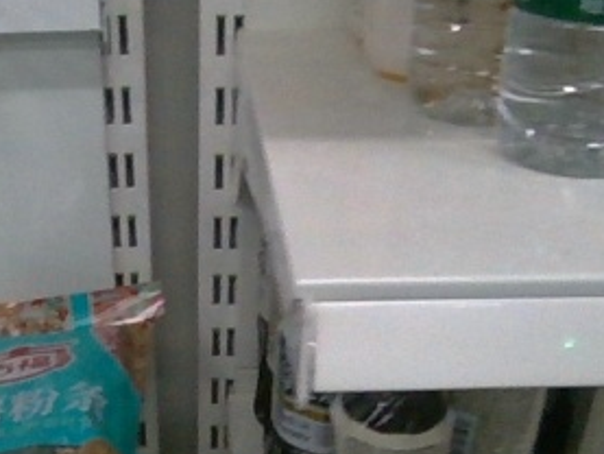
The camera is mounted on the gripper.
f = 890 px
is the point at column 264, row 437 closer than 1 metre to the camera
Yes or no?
Yes.
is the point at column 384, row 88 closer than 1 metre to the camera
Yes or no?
Yes.
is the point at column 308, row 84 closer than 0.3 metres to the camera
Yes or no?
No.
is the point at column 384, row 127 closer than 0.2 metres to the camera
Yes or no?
No.
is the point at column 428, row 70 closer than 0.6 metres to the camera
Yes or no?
Yes.
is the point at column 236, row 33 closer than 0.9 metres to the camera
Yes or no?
Yes.
